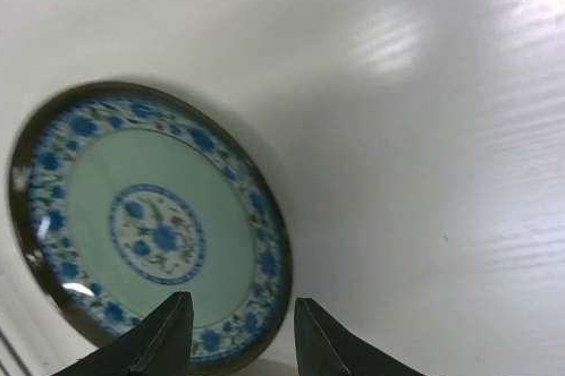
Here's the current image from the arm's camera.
In the real world, how wide is the small blue-patterned plate at (140, 204), in millimetres? Roughly is fine. Answer: 145 millimetres.
Range to the small blue-patterned plate at (140, 204), in millimetres? Roughly is fine. Answer: 211 millimetres.
